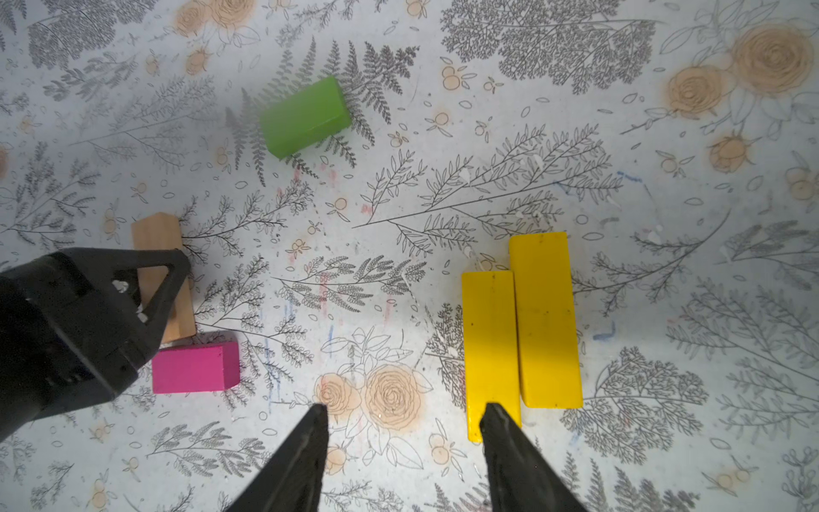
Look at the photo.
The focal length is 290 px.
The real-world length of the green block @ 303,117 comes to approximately 6 centimetres.
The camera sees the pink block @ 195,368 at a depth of 20 centimetres.
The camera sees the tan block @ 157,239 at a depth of 22 centimetres.
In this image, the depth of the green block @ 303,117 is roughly 20 centimetres.
